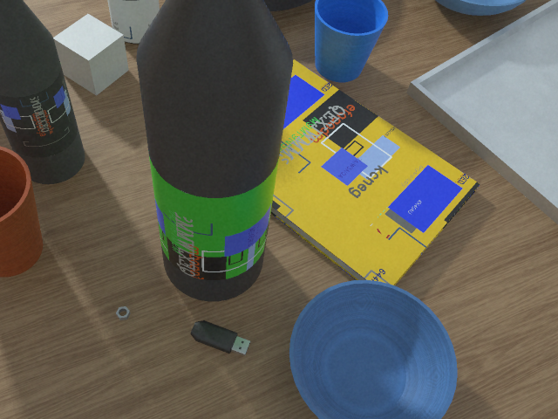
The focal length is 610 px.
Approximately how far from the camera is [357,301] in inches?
19.84

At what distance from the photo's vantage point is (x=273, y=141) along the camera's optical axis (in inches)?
14.58

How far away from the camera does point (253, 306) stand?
1.694 ft

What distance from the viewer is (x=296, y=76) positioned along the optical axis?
2.141 feet

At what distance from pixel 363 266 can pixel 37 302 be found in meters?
0.274

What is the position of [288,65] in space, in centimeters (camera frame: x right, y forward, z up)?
(0.5, 34.0, 8.0)

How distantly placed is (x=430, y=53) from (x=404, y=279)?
300 mm

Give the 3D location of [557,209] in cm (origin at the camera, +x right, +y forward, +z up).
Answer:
(26.4, 58.4, 0.0)

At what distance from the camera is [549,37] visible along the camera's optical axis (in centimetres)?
74.1

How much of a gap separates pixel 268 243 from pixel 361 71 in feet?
0.788

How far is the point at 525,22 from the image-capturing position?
0.736 m

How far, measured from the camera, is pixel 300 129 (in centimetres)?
61.2

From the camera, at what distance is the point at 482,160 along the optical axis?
629mm

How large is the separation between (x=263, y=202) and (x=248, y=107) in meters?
0.108

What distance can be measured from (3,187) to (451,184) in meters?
0.402

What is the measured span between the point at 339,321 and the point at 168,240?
0.512 ft

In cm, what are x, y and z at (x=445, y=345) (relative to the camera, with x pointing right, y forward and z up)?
(12.9, 47.6, -10.5)

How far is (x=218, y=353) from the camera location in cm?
49.1
